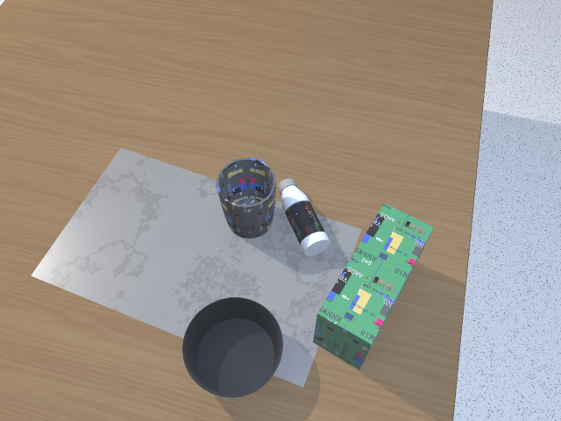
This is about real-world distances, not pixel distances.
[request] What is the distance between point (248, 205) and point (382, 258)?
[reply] 199 millimeters
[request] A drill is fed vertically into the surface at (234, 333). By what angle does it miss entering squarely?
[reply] 0 degrees
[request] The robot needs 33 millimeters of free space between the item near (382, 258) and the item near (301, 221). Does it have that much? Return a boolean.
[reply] true
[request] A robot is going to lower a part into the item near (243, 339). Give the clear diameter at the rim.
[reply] 129 millimeters
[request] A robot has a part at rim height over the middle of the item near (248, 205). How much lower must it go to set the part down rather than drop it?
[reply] 97 millimeters
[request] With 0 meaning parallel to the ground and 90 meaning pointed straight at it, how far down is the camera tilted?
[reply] 59 degrees
